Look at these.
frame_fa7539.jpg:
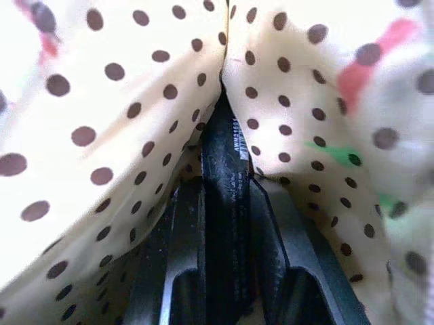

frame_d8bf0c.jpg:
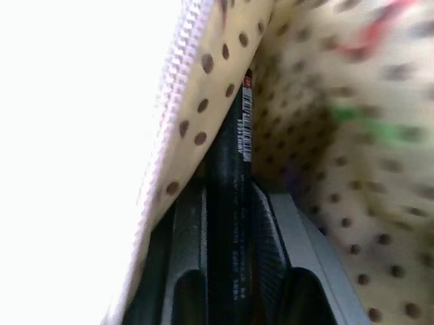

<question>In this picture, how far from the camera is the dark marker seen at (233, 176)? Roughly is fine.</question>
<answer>85 millimeters.</answer>
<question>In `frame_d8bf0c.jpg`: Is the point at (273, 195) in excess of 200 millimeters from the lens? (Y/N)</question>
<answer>N.</answer>
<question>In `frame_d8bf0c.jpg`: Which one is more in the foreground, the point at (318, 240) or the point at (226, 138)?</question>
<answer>the point at (318, 240)</answer>
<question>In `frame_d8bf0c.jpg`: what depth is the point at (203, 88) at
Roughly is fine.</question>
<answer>68 millimeters.</answer>
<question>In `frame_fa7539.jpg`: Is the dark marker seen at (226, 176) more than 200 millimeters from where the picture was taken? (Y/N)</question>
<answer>N.</answer>
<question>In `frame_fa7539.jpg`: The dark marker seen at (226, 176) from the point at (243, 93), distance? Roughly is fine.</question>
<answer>The distance is about 27 millimeters.</answer>
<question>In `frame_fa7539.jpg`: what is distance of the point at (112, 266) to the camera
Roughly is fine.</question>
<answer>It's roughly 82 millimeters from the lens.</answer>
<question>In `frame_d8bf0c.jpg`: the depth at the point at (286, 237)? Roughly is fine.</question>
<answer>64 millimeters from the camera.</answer>
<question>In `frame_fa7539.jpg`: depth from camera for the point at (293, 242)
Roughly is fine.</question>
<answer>Roughly 64 millimeters from the viewpoint.</answer>
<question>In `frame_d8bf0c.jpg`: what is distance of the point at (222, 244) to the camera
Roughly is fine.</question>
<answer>The camera is 84 millimeters from the point at (222, 244).</answer>
